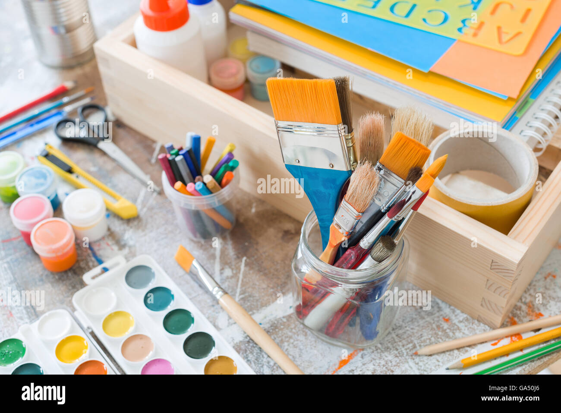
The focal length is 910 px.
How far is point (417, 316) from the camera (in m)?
0.794
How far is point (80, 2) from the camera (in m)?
0.968
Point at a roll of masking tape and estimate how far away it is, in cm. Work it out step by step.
Position in the image: (491, 161)
Opposite edges: (438, 136), (525, 207)
Span in pixels = sqrt((525 - 438)^2 + (207 - 136)^2) = 112 px
True span: about 9.5 cm
Depth = focal length * true span / span in pixels = 910 * 9.5 / 112 = 77.2 cm
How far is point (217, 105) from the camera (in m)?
0.826
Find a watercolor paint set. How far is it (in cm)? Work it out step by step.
Position in the image: (151, 323)
Opposite edges: (84, 279), (254, 373)
Span in pixels = sqrt((254 - 84)^2 + (373 - 279)^2) = 194 px
True span: about 16.8 cm
Depth = focal length * true span / span in pixels = 910 * 16.8 / 194 = 78.8 cm
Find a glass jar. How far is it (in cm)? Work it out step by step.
Position in the image: (344, 293)
Opposite edges: (293, 261), (392, 321)
Span in pixels = sqrt((392 - 293)^2 + (321 - 261)^2) = 116 px
True span: about 9.5 cm
Depth = focal length * true span / span in pixels = 910 * 9.5 / 116 = 74.5 cm
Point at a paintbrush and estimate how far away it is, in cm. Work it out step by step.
Position in the image: (312, 141)
Opposite edges: (297, 79), (325, 246)
Span in pixels = sqrt((325 - 297)^2 + (246 - 79)^2) = 169 px
True span: about 12.8 cm
Depth = focal length * true span / span in pixels = 910 * 12.8 / 169 = 68.9 cm
